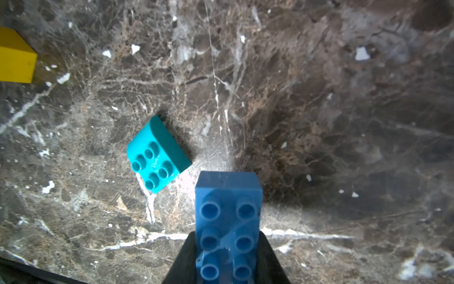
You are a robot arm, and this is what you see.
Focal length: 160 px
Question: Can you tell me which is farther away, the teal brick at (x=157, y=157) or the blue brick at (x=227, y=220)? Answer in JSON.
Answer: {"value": "teal brick"}

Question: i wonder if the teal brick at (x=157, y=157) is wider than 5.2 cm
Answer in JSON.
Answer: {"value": false}

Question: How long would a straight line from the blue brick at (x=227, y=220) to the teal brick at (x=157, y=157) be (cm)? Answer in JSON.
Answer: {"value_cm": 7.0}

